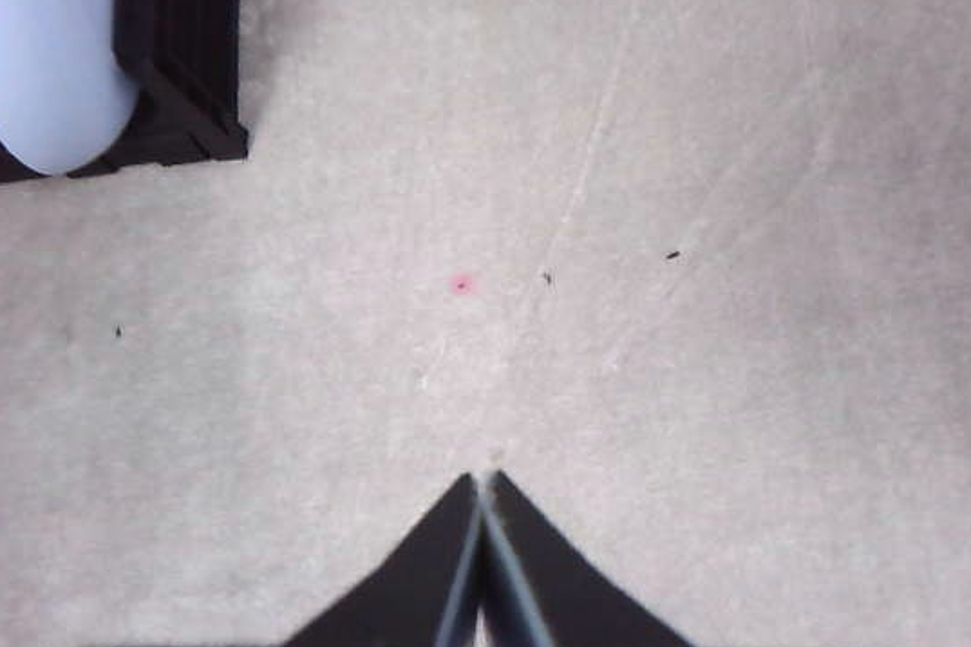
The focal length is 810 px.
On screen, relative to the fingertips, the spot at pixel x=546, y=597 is lower.
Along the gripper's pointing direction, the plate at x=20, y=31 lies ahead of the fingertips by 16 cm.
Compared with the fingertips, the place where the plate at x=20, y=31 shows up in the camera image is higher.
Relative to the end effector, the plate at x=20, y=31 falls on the left.
